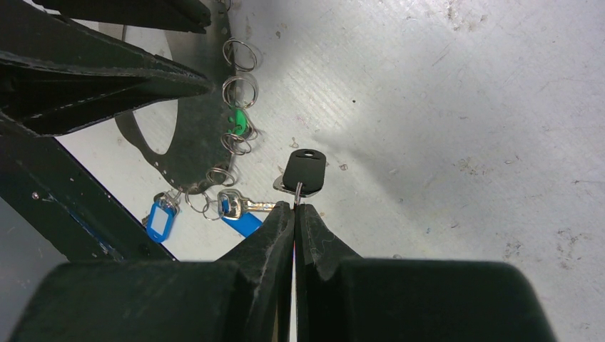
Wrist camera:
Operator: How far are the spot at pixel x=81, y=51 and the spot at pixel x=507, y=107 from each other in millimetres? A rough figure will do. Format: JSON
Robot: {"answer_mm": 197}
Operator: How far are the spot at pixel x=548, y=189 and the spot at pixel x=154, y=113 from each other in millimetres? A rough figure will do. Format: JSON
Robot: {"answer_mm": 272}
Operator: How far are the spot at pixel x=128, y=32 and the spot at pixel x=168, y=85 from each other in millimetres? A rough figure will do. Format: JSON
Robot: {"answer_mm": 120}
Operator: For this photo, is the spot at pixel x=154, y=113 or the spot at pixel x=548, y=189 closer to the camera? Format: JSON
Robot: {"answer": "spot at pixel x=548, y=189"}
Operator: Are the camera and the spot at pixel x=507, y=107 less than 83 mm apart? Format: JSON
Robot: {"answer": false}
